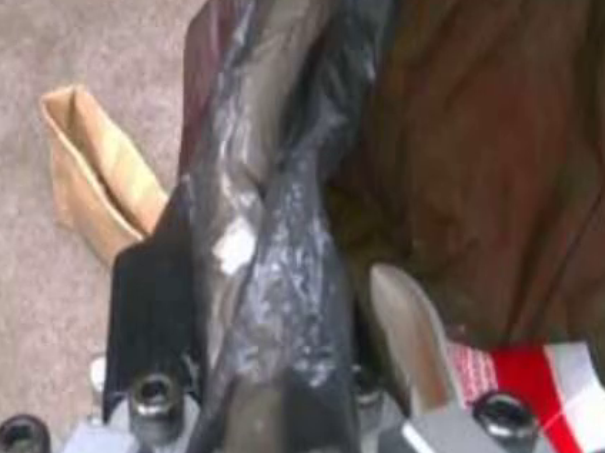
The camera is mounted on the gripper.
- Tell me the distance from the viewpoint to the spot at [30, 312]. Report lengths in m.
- I'd say 0.573 metres.
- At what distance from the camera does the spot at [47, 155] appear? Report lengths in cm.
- It's about 67.8 centimetres away.
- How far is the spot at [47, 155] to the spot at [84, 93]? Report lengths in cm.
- Straight line: 6.6 centimetres.
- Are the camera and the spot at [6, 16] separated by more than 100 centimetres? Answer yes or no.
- no
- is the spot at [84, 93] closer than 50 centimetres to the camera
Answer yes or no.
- no
